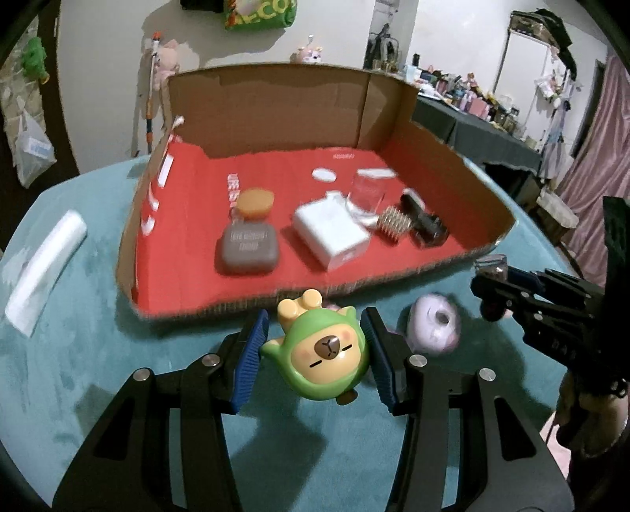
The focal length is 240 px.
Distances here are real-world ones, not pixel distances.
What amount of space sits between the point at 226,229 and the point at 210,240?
0.024m

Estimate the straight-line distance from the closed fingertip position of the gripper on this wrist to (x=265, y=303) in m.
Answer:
0.030

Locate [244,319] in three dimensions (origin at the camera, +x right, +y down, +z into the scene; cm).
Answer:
(-4.9, 5.0, 16.7)

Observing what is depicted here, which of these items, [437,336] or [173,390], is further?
[437,336]

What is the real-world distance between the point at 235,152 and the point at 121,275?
265 millimetres

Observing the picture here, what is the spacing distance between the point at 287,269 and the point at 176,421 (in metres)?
0.146

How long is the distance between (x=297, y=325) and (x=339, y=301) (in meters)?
0.101

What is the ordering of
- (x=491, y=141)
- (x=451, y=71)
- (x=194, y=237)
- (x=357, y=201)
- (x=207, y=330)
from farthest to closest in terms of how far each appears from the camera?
(x=451, y=71) → (x=491, y=141) → (x=357, y=201) → (x=194, y=237) → (x=207, y=330)

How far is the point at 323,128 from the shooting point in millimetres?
335

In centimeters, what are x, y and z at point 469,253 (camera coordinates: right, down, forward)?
(14.2, 0.2, 18.6)

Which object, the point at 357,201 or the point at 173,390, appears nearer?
the point at 173,390

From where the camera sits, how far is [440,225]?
23.8cm

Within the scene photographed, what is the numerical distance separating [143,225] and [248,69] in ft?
0.757

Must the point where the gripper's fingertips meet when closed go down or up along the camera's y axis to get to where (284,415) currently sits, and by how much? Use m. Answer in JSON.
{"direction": "down", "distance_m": 0.068}

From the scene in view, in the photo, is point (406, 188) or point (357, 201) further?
point (406, 188)

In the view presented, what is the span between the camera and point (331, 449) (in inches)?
4.47

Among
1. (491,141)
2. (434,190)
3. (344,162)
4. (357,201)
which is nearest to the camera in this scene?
(357,201)

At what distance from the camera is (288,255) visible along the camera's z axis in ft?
0.688

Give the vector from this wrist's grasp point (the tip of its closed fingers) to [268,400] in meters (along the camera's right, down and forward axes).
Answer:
(-0.028, 0.060, 0.002)

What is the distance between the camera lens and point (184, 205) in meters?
0.214

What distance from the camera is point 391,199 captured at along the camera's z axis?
293 mm

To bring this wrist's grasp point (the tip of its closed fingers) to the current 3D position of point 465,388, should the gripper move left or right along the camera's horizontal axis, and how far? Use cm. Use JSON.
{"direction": "right", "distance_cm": 5.2}

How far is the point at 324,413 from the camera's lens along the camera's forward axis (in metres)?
0.130

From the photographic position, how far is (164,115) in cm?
21.6

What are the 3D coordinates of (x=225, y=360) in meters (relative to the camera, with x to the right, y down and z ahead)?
(-0.031, 0.039, 0.076)

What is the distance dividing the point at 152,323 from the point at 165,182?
0.471 feet

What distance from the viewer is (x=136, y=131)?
0.931m
